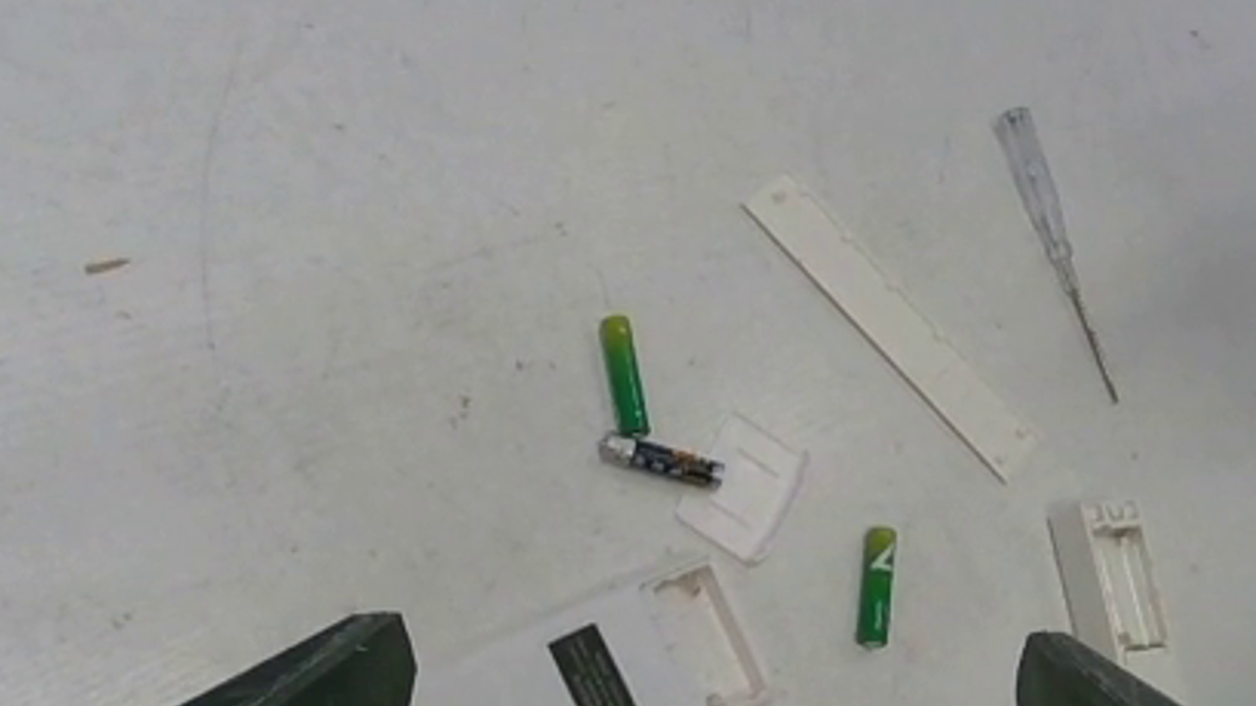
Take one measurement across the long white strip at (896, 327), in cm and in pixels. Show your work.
True size: about 14.7 cm
Endpoints: (764, 187), (1021, 459)
Size in the image = sqrt((1021 - 764)^2 + (459 - 187)^2) = 374 px
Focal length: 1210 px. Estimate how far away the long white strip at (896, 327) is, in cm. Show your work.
Depth = focal length * true size / size in the image = 1210 * 14.7 / 374 = 47.6 cm
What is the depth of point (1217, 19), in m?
0.63
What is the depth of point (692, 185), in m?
0.46
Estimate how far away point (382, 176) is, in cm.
40.6
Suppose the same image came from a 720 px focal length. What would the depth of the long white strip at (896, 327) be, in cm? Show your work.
Depth = focal length * true size / size in the image = 720 * 14.7 / 374 = 28.3 cm
